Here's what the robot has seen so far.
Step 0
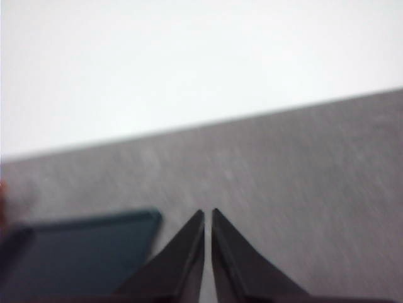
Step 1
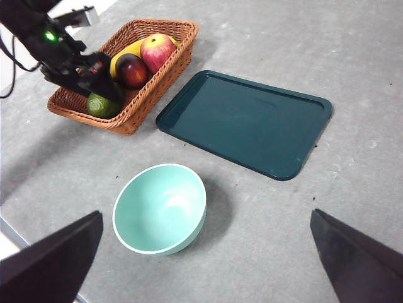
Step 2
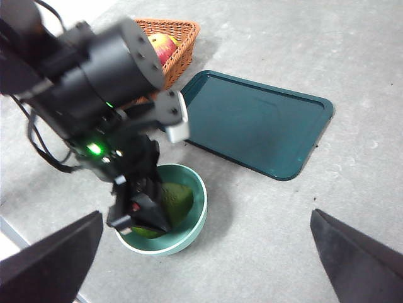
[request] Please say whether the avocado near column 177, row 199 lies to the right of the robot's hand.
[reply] No
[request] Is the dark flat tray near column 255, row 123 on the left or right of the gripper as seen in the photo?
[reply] right
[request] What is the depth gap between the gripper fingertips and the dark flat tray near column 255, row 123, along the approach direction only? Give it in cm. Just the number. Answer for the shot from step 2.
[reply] 34.0
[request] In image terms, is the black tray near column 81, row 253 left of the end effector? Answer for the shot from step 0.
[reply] Yes
